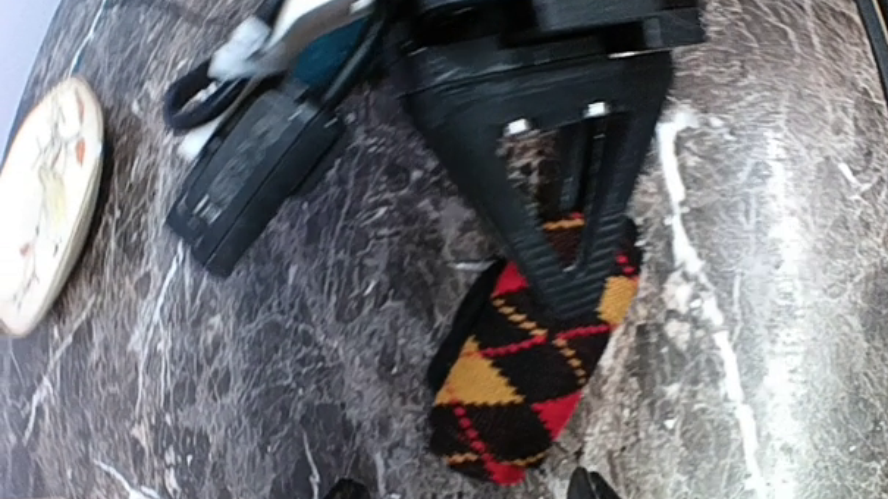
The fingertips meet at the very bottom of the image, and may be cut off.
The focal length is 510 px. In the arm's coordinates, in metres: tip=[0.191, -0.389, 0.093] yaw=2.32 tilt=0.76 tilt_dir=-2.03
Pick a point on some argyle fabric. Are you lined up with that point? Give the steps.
Argyle fabric: at (510, 370)
Going straight down, the gripper lands at: (523, 454)
Gap right in the picture ≈ -0.003 m
Gap up in the picture ≈ 0.026 m
Picture right, in the arm's axes = (cos(yaw), sin(yaw)) = (cos(2.32), sin(2.32)) = (-0.681, 0.732)
Picture up, in the arm's axes = (-sin(yaw), cos(yaw)) = (-0.732, -0.681)
Move = gap right × picture right + gap up × picture up = -0.003 × (-0.681, 0.732) + 0.026 × (-0.732, -0.681) = (-0.017, -0.020) m
New position = tip + move = (0.191, -0.389) + (-0.017, -0.020) = (0.174, -0.409) m
Distance to move = √((-0.017)² + (-0.020)²) = 0.026 m
Lined up (within 0.02 m)? 0.026 ≥ 0.02, so no
